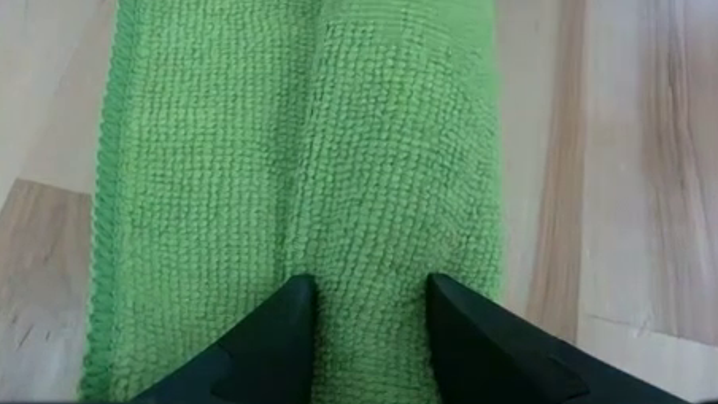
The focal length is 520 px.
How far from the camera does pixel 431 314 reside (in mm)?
99

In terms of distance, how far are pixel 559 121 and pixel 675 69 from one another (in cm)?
3.8

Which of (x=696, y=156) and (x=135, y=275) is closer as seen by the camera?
(x=135, y=275)

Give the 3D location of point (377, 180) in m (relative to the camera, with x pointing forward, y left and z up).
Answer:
(0.106, -0.003, 0.004)

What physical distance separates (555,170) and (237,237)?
0.245ft

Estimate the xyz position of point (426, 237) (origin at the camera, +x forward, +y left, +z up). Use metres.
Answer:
(0.105, -0.013, -0.007)

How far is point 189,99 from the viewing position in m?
0.115

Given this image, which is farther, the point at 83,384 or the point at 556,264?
the point at 556,264

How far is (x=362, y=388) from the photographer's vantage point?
3.85 inches

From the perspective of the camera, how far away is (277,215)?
0.111 meters

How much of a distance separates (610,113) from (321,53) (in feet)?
0.239

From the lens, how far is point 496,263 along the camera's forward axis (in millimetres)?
110

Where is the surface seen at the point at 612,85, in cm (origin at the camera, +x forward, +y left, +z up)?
(13.4, -6.3, 2.9)

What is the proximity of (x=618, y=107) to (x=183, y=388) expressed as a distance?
121 mm

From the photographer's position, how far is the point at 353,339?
0.327ft

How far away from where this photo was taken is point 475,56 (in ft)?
0.388

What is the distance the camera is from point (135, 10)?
118mm

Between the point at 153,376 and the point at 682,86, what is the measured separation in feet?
0.471

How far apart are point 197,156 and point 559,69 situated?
0.299 feet

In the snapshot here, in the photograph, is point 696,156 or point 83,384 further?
point 696,156

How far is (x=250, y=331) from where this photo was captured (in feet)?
0.251
